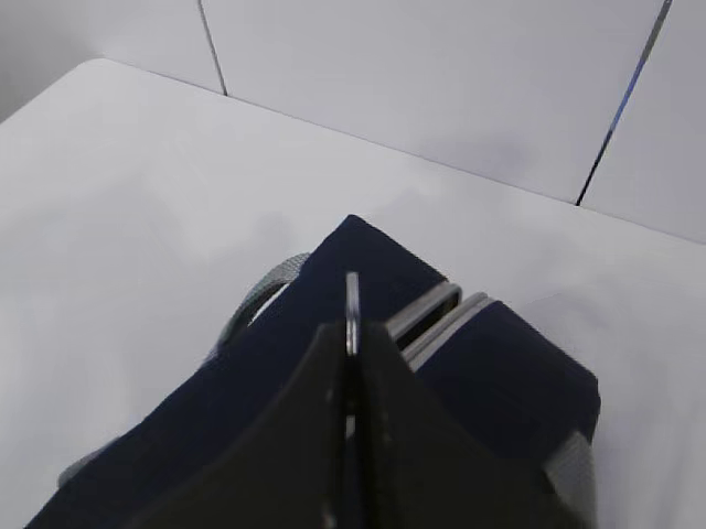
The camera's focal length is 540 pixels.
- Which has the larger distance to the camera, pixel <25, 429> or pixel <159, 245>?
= pixel <159, 245>
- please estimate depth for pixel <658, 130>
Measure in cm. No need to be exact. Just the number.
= 40
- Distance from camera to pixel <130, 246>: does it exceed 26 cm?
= yes
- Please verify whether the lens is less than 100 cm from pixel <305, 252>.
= yes
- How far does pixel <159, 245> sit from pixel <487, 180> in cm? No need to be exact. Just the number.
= 32
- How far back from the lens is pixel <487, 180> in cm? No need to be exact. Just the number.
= 52
